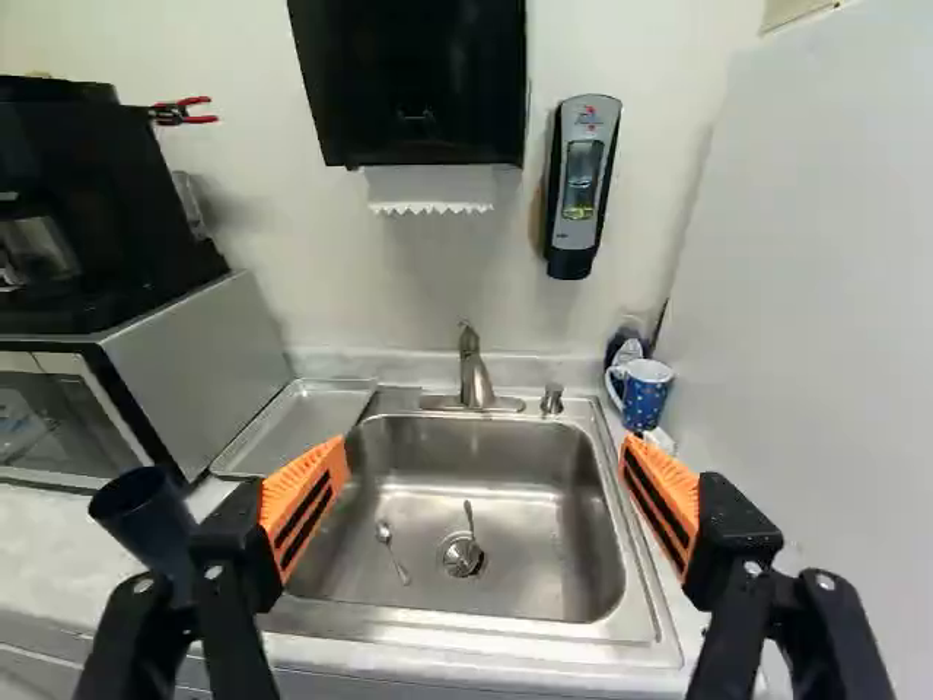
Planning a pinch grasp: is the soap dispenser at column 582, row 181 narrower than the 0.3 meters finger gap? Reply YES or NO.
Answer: YES.
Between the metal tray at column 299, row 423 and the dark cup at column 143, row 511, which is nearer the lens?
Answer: The dark cup.
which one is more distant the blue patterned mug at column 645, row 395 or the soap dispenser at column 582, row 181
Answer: The blue patterned mug.
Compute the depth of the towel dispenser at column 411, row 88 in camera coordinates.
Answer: Around 0.447 meters.
